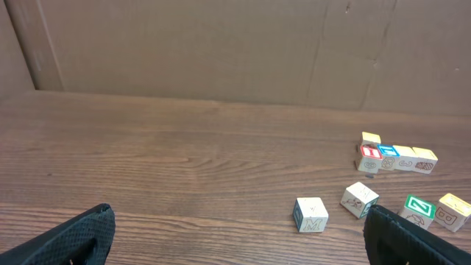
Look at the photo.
Query: If the whitish block located at (310, 212) and the teal-sided cube located at (417, 212) were accidentally swapped, on which side of the teal-sided cube located at (417, 212) would the whitish block located at (310, 212) then be, left or right?
1: left
2: right
Result: 2: right
Query: If the teal-sided cube located at (417, 212) were shoved sideways into the whitish block located at (310, 212), which side of the teal-sided cube located at (417, 212) would take the hit, right or left, as the camera sees it?
1: right
2: left
Result: 2: left
